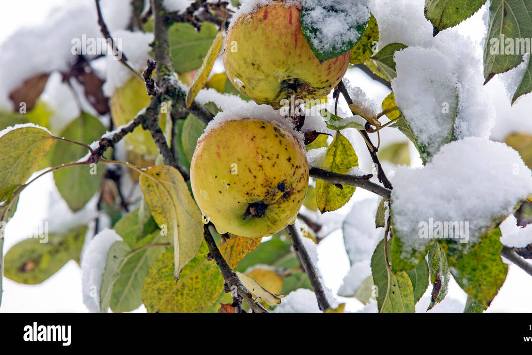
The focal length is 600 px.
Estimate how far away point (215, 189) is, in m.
0.343
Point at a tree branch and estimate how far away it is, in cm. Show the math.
Position in the image: (367, 139)
Edge pixels: (341, 82), (388, 188)
Size in the image = √((388 - 341)² + (188 - 82)²) = 116 px
Real size ≈ 6.9 cm
Distance from the camera = focal length · real size / size in the image = 600 · 6.9 / 116 = 35.7 cm
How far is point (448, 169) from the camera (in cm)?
29.2
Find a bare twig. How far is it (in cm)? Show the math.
Position in the image: (308, 267)
Edge pixels: (290, 224), (327, 309)
Size in the image = √((327 - 290)² + (309 - 224)²) = 93 px
Real size ≈ 6.3 cm
Distance from the camera = focal length · real size / size in the image = 600 · 6.3 / 93 = 40.6 cm
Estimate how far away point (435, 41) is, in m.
0.357
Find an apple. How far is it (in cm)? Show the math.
Position in the image: (278, 58)
Edge pixels: (229, 29), (334, 87)
Size in the image = √((334 - 229)² + (87 - 29)²) = 120 px
Real size ≈ 6.5 cm
Distance from the camera = focal length · real size / size in the image = 600 · 6.5 / 120 = 32.5 cm
